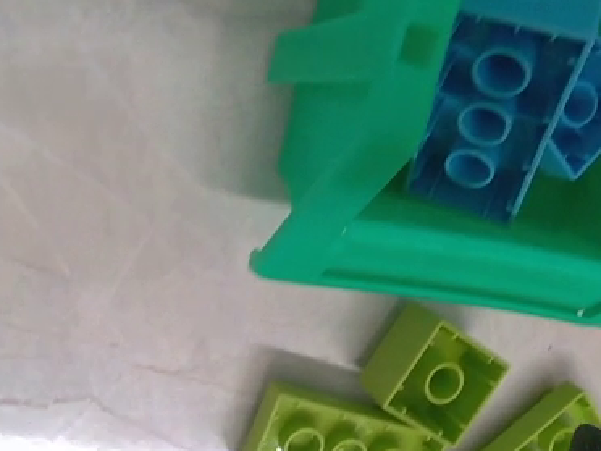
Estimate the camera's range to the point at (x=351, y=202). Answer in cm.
13.2
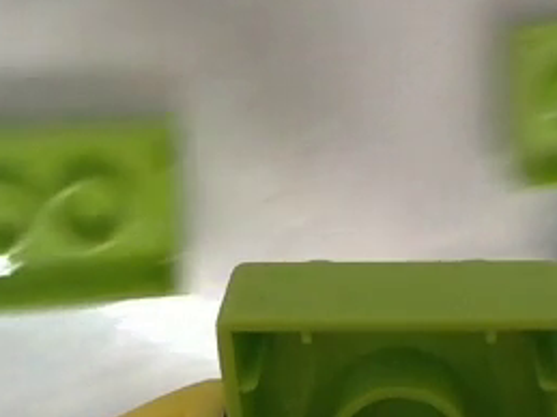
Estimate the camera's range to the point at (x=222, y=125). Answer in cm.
16.1
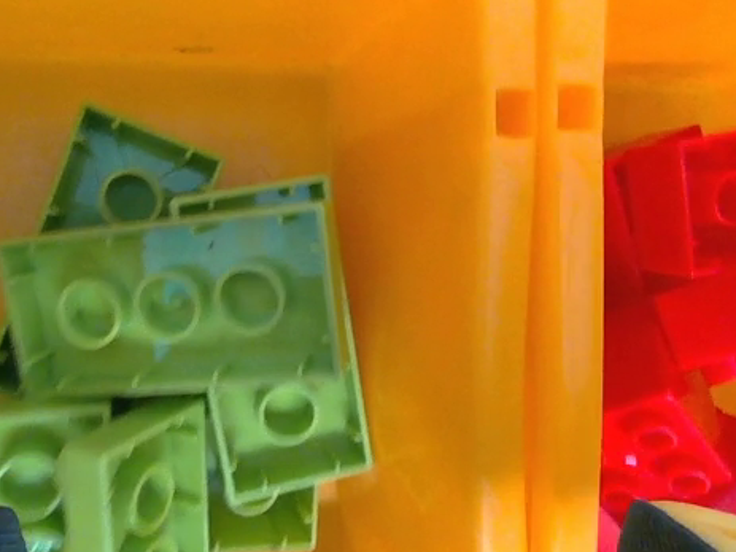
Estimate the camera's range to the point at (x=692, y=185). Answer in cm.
15.5
